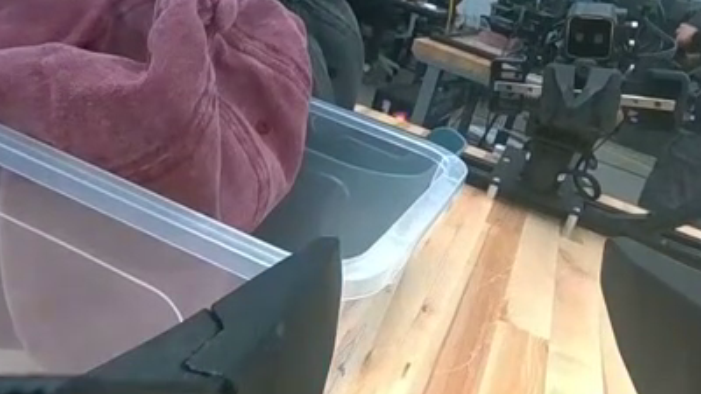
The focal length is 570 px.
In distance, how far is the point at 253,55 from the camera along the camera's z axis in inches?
11.29

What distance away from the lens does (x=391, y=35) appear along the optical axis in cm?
428.1

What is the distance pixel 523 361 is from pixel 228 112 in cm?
29.2

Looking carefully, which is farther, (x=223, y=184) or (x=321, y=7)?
(x=321, y=7)

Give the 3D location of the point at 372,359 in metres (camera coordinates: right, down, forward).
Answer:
(0.016, 0.109, 0.387)

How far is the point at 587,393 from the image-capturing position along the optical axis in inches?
15.93

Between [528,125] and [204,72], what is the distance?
0.548 metres

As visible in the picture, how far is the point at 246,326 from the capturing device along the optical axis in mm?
72

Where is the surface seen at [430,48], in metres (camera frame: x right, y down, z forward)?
(0.288, -0.536, 1.997)

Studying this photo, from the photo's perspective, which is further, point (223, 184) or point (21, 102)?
point (223, 184)

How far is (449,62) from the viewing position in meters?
1.962

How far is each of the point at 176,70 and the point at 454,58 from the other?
6.003 feet

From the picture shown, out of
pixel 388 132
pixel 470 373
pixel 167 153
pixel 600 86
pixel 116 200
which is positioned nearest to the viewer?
pixel 116 200

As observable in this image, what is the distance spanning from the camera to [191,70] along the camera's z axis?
9.06 inches

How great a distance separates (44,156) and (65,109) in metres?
0.021

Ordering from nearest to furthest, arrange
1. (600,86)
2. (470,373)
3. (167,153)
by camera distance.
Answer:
(167,153), (470,373), (600,86)

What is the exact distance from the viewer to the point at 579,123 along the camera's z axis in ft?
1.718

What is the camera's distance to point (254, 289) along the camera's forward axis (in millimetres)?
83

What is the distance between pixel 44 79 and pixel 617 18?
0.482m

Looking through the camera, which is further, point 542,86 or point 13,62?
point 542,86

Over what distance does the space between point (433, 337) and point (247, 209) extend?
21.5 centimetres

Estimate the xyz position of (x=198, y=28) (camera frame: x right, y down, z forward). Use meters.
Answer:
(-0.061, -0.069, 0.238)

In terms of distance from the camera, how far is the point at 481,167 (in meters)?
0.788
